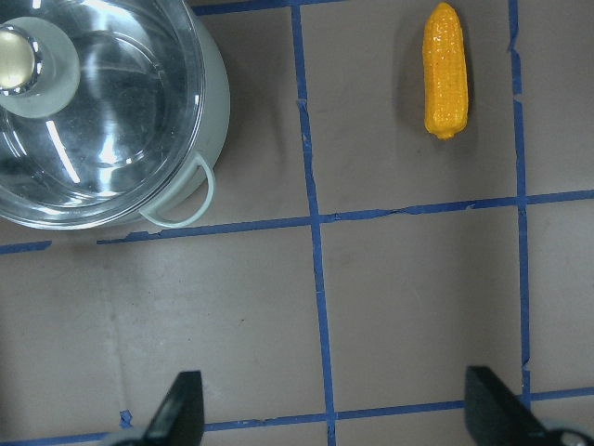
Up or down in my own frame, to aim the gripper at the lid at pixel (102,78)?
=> Up
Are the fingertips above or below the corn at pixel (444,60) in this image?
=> Below
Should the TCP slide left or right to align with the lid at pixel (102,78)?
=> Left
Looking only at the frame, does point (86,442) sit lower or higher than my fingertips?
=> Lower
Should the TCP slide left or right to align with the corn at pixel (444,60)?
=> Right
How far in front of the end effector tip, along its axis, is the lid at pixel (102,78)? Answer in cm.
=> About 24.4 centimetres
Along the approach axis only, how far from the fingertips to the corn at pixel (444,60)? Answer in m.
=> About 0.293 metres
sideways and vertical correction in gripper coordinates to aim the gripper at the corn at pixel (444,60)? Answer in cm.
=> 13.4 centimetres to the right, 19.6 centimetres up
